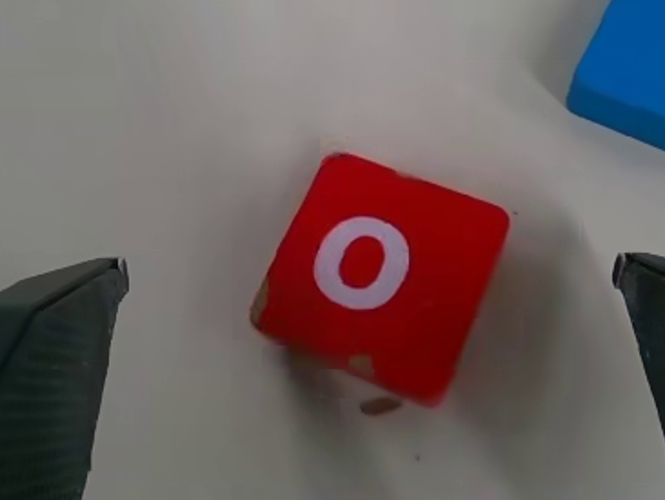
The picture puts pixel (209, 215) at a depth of 4.9 inches.
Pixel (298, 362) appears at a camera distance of 4.5 inches.
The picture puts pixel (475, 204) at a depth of 4.3 inches.
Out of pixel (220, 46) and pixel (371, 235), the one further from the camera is pixel (220, 46).
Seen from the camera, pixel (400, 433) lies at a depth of 4.3 inches.
